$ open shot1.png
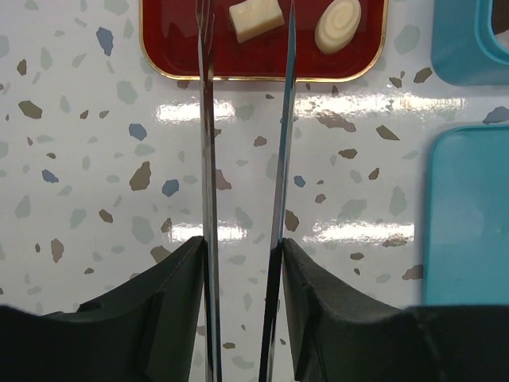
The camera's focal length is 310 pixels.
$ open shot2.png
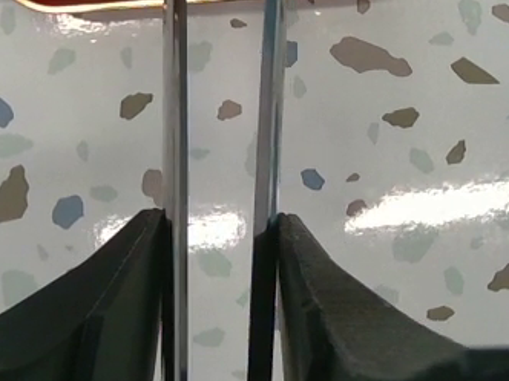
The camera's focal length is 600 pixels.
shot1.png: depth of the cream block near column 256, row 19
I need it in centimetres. 21.0
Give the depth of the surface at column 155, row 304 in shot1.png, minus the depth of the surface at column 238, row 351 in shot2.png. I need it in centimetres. -18.0
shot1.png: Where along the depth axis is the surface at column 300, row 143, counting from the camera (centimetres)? 23.5
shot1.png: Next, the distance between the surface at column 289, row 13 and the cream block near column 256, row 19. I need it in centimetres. 2.9
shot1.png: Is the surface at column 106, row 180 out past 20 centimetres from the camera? yes
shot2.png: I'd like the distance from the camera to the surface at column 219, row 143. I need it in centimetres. 23.7
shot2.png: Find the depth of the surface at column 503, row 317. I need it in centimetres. 24.0
